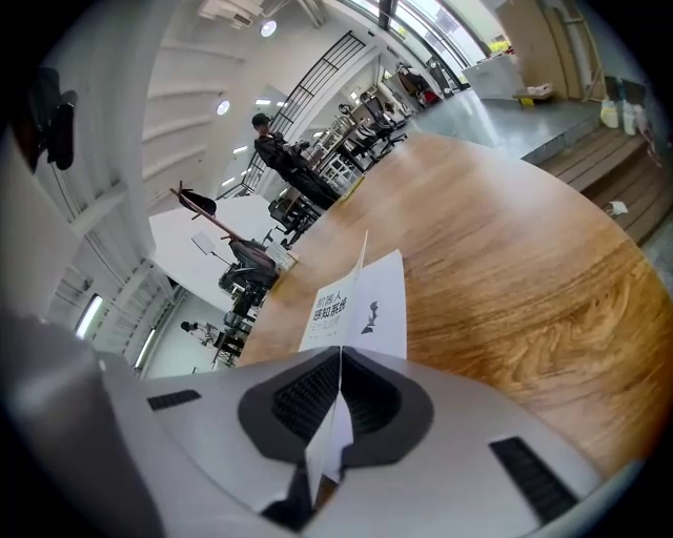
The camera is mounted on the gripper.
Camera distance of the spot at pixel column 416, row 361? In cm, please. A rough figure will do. Roughly 12 centimeters
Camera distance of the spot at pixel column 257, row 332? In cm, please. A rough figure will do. Roughly 58 centimeters
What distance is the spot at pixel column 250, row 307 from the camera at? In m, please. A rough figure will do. Roughly 1.59 meters
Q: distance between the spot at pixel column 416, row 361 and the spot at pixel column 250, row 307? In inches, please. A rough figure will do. Roughly 73 inches
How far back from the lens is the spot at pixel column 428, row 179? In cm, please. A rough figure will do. Roughly 26 centimeters
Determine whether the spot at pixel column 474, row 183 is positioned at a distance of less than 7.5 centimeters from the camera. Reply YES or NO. NO
